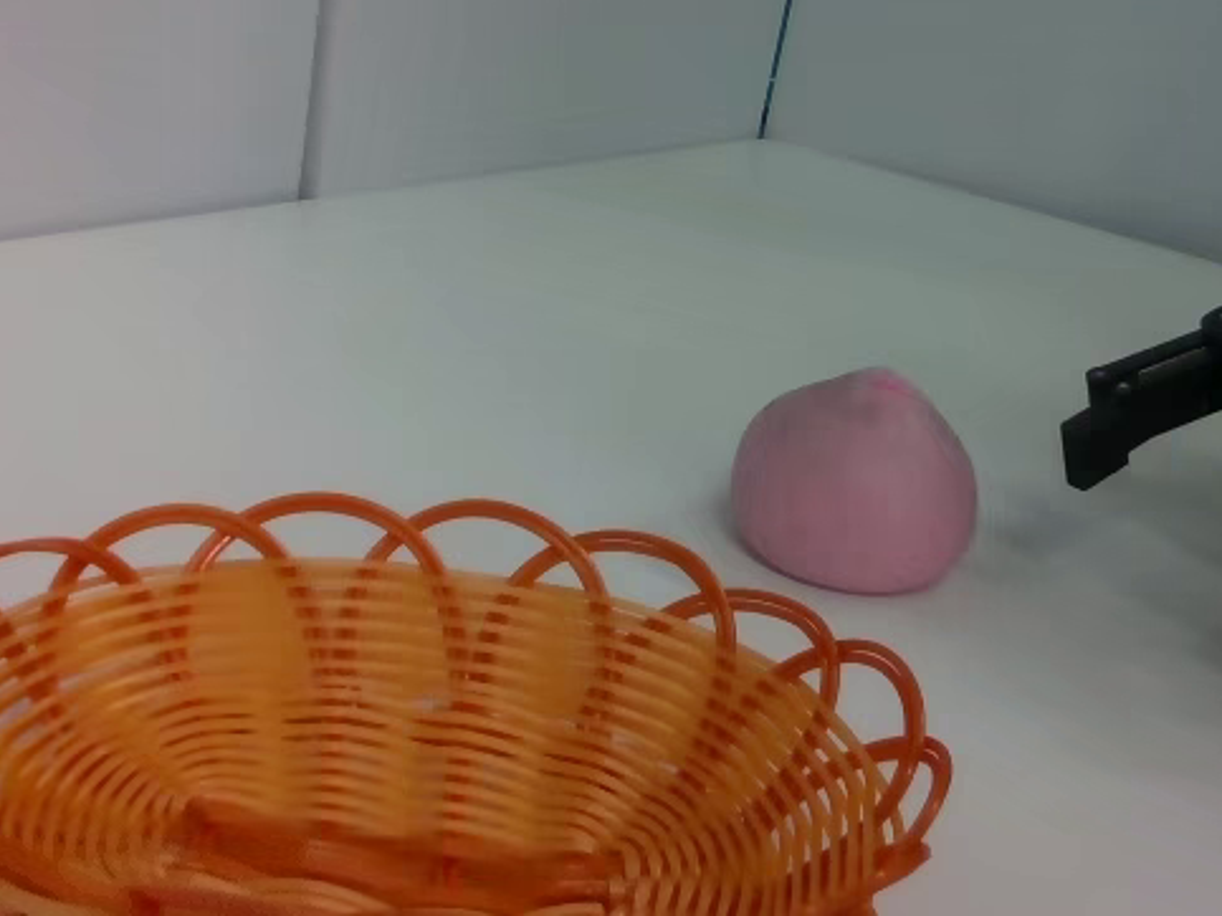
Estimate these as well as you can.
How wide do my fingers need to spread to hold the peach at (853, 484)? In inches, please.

2.4 inches.

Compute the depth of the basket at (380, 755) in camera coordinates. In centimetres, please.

28.3 centimetres.

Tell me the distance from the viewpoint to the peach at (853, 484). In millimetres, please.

379 millimetres.

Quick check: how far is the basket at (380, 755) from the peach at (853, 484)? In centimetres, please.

14.5 centimetres.

